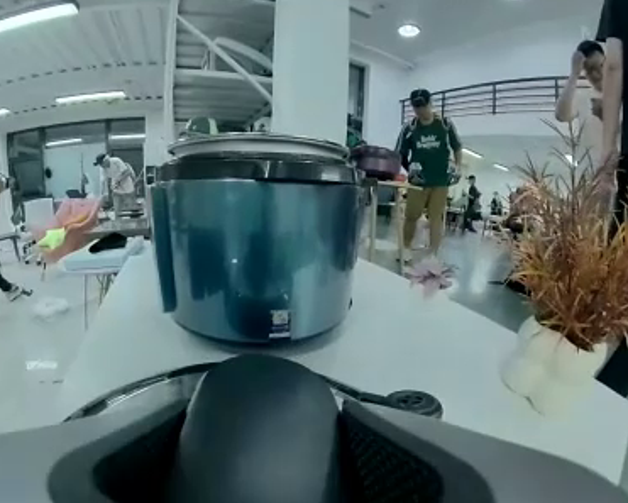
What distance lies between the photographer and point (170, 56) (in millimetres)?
843

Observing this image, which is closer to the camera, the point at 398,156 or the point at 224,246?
the point at 224,246

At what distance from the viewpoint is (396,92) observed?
21.546ft

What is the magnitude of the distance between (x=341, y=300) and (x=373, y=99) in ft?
24.14

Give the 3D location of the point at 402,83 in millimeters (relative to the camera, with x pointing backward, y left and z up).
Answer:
(-6572, -2538, 4639)

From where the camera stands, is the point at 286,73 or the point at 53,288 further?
the point at 53,288

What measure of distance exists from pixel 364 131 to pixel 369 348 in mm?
7012

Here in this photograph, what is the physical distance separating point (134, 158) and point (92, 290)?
3.71m

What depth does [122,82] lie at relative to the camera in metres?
3.26

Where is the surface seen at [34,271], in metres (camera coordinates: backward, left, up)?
(-2.049, 3.412, -0.149)

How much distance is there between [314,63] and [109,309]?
107.2 cm

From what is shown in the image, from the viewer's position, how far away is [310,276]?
24.2cm

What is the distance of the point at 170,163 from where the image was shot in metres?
0.21

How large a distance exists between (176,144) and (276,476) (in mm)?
264

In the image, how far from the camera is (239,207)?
8.08 inches

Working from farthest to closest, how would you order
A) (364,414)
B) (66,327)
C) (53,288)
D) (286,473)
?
(53,288), (66,327), (364,414), (286,473)

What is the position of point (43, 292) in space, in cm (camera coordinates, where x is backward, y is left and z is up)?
(-159.1, 252.4, -31.6)

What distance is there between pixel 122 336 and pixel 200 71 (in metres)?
1.16

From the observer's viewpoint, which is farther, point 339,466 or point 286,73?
point 286,73

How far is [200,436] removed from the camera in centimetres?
7.2

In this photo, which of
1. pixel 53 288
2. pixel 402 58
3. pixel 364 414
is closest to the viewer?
pixel 364 414

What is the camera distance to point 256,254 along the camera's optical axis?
0.22 meters

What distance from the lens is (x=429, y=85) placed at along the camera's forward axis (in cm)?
614.8
